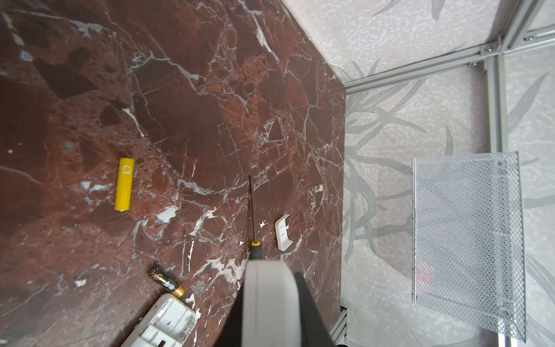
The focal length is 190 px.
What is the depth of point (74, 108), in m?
0.153
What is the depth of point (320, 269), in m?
0.508
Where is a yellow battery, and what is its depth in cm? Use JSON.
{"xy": [123, 184], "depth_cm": 17.1}
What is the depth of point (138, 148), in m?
0.187
